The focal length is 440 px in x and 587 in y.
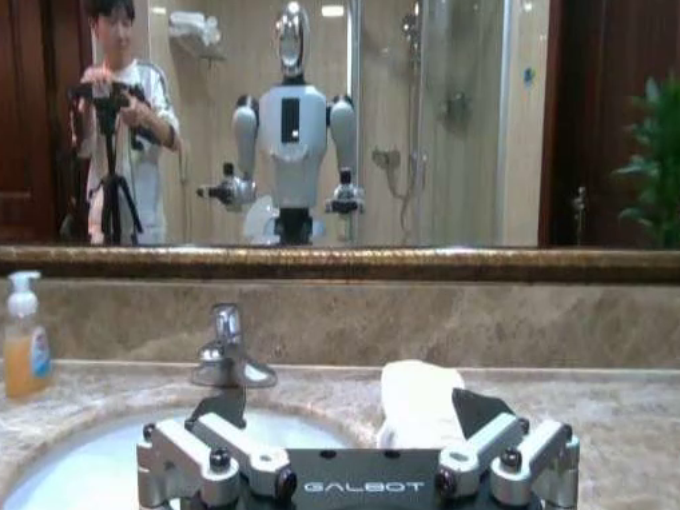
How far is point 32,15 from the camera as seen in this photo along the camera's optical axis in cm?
196.0

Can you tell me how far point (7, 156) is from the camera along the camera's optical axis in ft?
6.59

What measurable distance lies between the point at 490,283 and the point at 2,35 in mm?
2345

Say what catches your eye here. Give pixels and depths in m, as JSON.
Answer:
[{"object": "towel", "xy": [417, 399], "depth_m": 0.565}]

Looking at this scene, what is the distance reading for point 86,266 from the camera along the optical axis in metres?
0.80

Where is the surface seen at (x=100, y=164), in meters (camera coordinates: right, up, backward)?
(-1.015, 0.288, -1.791)

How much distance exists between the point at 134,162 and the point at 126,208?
0.16 m

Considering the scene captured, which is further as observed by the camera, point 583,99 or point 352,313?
point 583,99

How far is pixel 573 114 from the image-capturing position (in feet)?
5.84

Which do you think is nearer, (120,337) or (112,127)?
(120,337)

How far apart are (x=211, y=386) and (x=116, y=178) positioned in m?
1.32

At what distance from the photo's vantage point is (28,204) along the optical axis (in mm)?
2038

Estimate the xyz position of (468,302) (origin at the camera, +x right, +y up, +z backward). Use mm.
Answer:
(236, -65, -799)

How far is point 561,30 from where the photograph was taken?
69.98 inches

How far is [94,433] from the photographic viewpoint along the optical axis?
644mm

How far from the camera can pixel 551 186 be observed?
1.87 metres

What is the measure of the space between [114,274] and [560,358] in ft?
2.78
